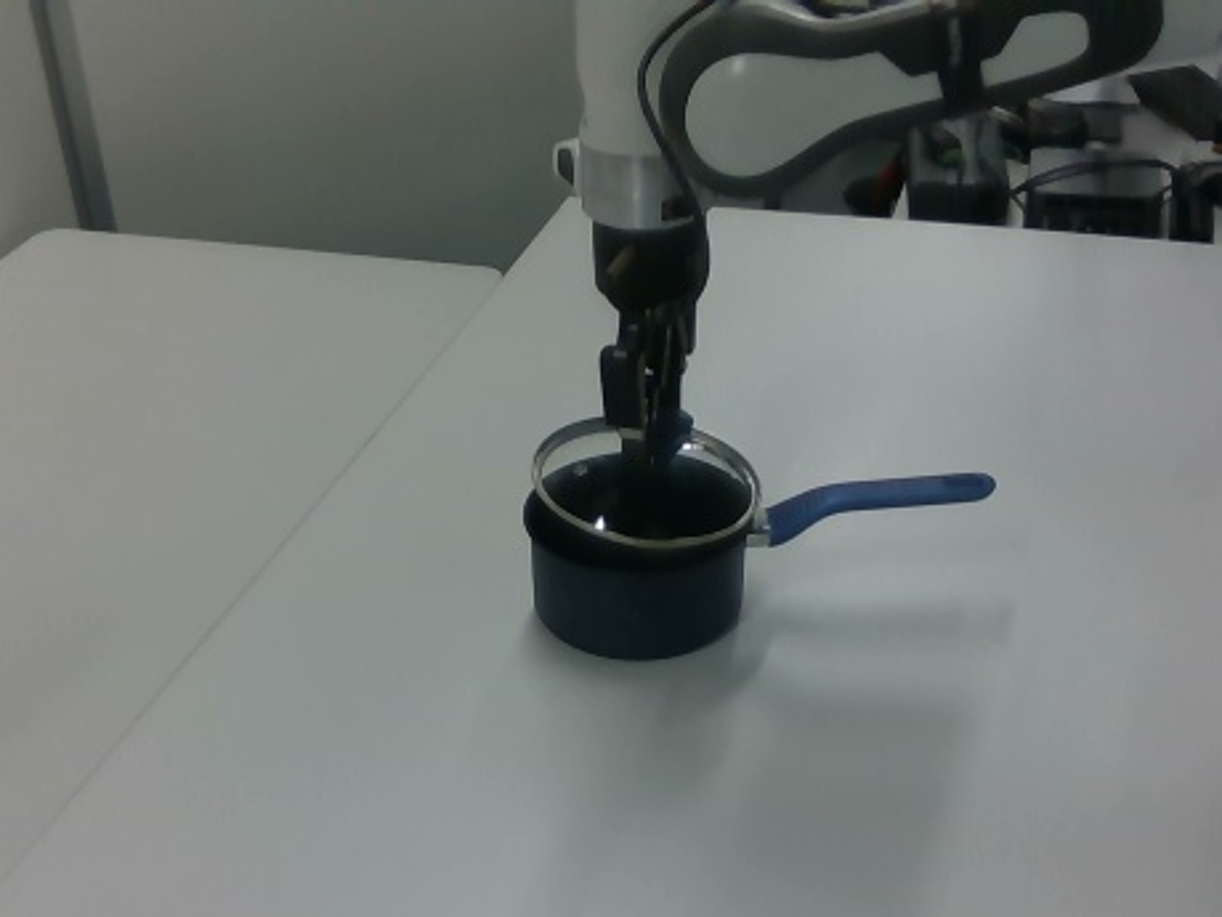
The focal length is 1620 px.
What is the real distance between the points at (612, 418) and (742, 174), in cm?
23.2
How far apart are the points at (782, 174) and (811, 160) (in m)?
0.02
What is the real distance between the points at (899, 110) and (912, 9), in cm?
5.0
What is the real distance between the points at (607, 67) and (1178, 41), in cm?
31.8
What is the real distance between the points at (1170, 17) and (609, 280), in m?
0.37
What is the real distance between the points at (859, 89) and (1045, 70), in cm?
9.4
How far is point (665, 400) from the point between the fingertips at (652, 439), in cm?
3.4
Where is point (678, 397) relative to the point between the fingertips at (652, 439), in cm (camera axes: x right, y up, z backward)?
2.0, 3.2, -0.6
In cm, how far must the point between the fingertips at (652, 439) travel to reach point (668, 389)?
4.0
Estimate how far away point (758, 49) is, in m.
0.87
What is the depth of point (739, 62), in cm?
86.8
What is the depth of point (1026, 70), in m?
0.84
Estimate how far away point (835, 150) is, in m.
0.89
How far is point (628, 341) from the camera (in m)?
1.07
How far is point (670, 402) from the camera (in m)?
1.18
